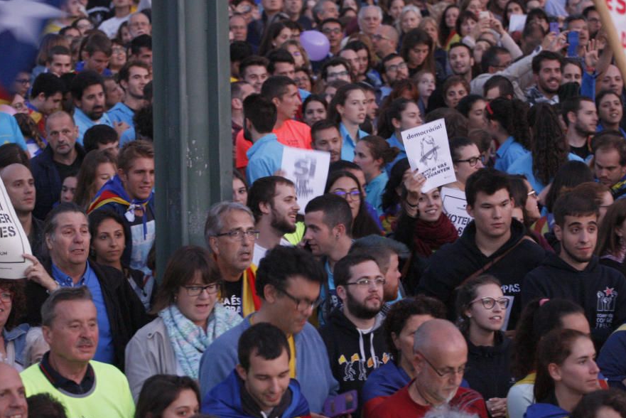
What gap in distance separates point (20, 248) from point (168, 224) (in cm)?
112

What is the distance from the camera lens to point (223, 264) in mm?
13796

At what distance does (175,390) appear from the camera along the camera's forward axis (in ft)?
35.5

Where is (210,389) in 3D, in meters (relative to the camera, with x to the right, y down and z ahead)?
(-0.47, 0.82, 11.45)

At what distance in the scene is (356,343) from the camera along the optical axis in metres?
12.9

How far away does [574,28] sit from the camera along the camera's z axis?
97.9ft

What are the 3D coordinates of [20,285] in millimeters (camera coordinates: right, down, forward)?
(-1517, 397, 13078)

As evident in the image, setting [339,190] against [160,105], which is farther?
[339,190]

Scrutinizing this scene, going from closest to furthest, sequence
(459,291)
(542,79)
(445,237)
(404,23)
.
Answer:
(459,291) < (445,237) < (542,79) < (404,23)

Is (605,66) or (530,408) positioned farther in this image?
(605,66)

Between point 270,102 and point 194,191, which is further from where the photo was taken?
point 270,102

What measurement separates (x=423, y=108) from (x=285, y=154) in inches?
352

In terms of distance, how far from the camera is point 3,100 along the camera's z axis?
10.7 meters

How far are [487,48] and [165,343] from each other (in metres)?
15.7

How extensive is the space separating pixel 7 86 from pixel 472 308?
129 inches

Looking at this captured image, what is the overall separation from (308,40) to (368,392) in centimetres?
1771

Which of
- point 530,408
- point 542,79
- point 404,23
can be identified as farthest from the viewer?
point 404,23

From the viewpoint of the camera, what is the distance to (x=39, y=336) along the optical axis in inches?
508

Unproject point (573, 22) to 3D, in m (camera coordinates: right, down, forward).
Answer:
(3.12, -2.23, 30.10)

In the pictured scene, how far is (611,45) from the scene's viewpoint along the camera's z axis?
825 centimetres

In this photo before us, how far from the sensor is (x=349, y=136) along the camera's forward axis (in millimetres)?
21173

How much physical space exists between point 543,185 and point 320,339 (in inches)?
273

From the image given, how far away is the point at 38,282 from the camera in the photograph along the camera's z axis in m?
13.4
